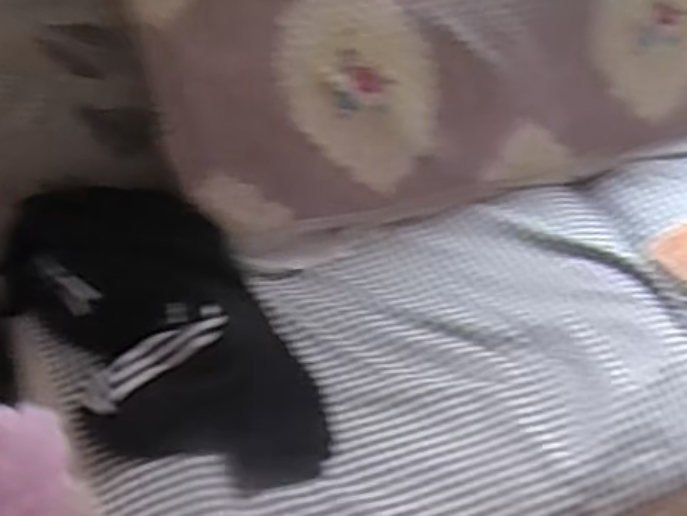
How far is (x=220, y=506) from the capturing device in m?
1.190

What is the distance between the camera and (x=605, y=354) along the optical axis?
1383 mm

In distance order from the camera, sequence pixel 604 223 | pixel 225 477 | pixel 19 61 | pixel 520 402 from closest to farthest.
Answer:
pixel 225 477 < pixel 520 402 < pixel 19 61 < pixel 604 223

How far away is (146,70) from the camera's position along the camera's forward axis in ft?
4.842

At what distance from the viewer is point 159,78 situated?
147.6cm

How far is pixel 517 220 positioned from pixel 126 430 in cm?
81.7

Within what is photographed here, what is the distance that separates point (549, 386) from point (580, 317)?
0.149 meters

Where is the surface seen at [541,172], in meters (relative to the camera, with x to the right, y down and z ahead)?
(0.383, -0.164, 1.667)

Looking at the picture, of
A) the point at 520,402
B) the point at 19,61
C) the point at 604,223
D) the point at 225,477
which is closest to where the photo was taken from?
the point at 225,477

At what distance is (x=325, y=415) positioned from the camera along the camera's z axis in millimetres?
1315

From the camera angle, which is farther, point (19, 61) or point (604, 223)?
point (604, 223)

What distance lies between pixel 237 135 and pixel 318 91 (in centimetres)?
16.0

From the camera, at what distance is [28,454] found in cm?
38.4

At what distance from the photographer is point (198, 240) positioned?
4.489ft

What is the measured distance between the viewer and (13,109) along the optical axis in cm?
149.8

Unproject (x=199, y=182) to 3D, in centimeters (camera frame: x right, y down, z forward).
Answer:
(-25.1, -13.1, 151.4)

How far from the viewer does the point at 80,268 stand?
1402 mm

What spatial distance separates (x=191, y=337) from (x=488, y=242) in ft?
2.025

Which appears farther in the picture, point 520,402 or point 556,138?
point 556,138

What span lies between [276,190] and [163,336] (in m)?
0.397

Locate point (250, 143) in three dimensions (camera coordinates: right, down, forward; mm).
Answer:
(-162, -198, 1508)

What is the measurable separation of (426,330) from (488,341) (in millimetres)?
105

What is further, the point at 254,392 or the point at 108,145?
the point at 108,145
